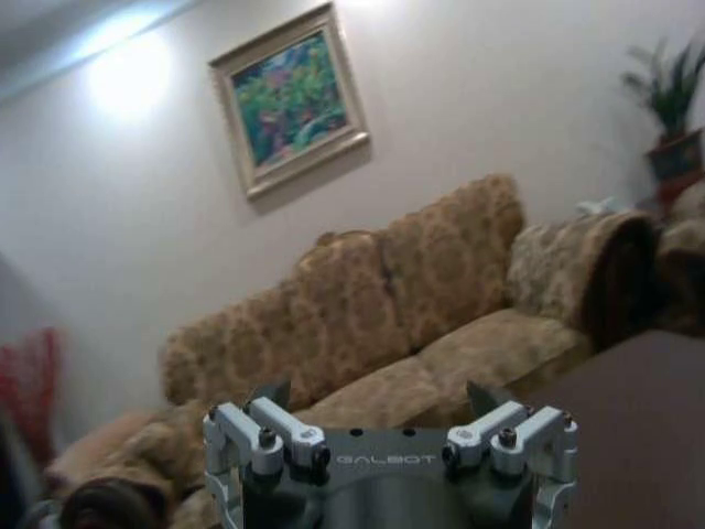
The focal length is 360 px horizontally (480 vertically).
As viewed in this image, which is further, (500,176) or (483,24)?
(483,24)

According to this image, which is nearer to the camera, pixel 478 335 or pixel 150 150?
pixel 478 335

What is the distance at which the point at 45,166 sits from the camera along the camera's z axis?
2205 millimetres

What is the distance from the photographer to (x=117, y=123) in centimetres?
220.1

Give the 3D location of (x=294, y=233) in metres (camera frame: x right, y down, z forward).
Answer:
(-0.374, -0.179, 2.230)

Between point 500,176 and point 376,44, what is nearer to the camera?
point 500,176

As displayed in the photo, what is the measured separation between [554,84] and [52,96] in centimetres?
310.2

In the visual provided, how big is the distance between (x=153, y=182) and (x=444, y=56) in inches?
74.51

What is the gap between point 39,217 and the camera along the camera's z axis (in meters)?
2.214

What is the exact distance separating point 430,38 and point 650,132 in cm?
144.2

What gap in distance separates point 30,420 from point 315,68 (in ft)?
7.384

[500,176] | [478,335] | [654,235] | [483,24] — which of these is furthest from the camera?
[483,24]

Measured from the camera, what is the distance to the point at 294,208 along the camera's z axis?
222.6 cm

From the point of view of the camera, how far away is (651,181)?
221.0 centimetres

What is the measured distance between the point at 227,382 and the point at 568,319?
1584 mm

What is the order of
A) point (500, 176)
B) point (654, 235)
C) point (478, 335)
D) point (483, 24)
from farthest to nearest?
1. point (483, 24)
2. point (500, 176)
3. point (478, 335)
4. point (654, 235)

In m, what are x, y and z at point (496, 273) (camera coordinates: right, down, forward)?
(0.723, 0.009, 1.824)

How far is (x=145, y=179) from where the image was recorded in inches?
87.10

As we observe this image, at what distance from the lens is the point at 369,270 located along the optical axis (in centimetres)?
191.9

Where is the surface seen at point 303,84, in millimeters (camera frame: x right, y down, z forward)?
(-314, -857, 2182)

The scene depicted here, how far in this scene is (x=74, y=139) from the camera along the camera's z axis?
7.223 feet

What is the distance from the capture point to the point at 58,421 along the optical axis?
7.363 ft

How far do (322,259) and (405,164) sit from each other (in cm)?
71.5
